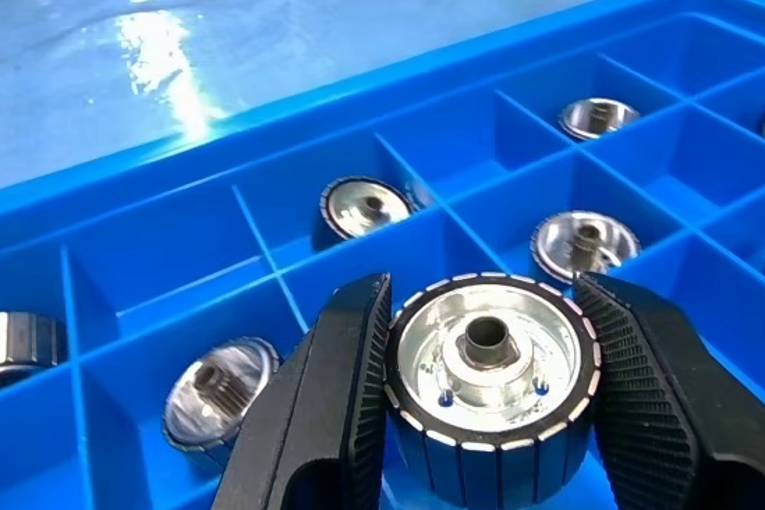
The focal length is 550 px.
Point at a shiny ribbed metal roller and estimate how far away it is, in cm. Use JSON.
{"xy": [491, 385], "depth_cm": 7.8}
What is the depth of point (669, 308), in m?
0.08
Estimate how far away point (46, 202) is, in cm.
15.9
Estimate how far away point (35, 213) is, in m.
0.16
